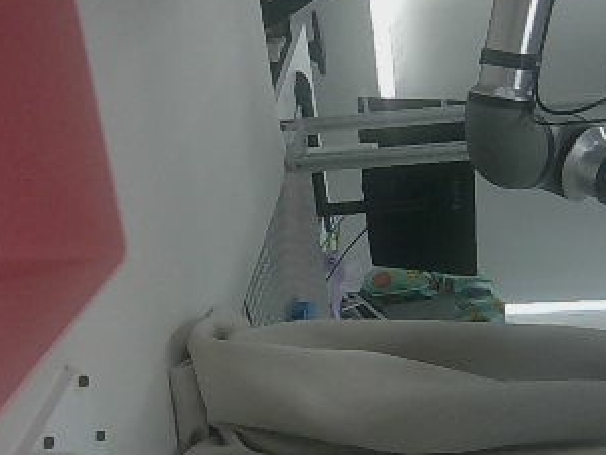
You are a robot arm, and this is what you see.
Q1. Along the camera's viewing axis, how much farther is point (95, 379) than point (7, 228)? [millimeters]
A1. 179

Q2. Find the depth of point (182, 164). [millimeters]
A2. 1185

Q3. What's the range from the camera to point (500, 43)? [millimeters]
A3. 1285

Q4. How far is point (97, 178) from me, looking through this camera? [millimeters]
A4. 659

Q5. Can you estimate how far point (97, 178) is from point (95, 379)? [millimeters]
A5. 269

Q6. Point (562, 427) closer than 400 millimeters to the lens? Answer yes or no.
A6. No.

